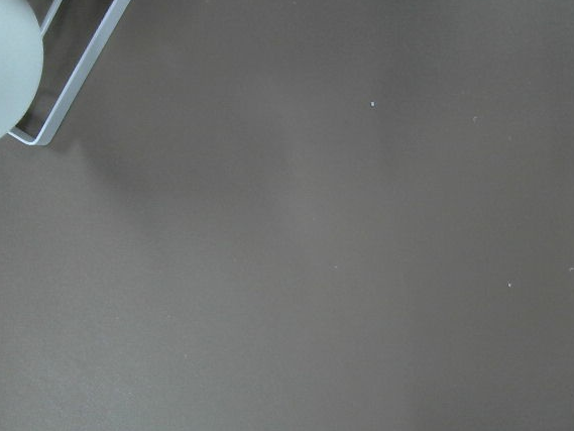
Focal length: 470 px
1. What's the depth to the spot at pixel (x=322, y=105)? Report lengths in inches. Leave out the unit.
10.7
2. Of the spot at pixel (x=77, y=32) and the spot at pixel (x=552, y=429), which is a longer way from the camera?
spot at pixel (x=552, y=429)
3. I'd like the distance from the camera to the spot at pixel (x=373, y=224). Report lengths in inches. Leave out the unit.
11.1
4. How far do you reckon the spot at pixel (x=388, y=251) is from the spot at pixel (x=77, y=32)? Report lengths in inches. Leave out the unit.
8.5
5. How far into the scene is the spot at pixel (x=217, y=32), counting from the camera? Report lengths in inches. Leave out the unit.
10.4
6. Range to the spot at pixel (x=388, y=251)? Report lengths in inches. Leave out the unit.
11.2
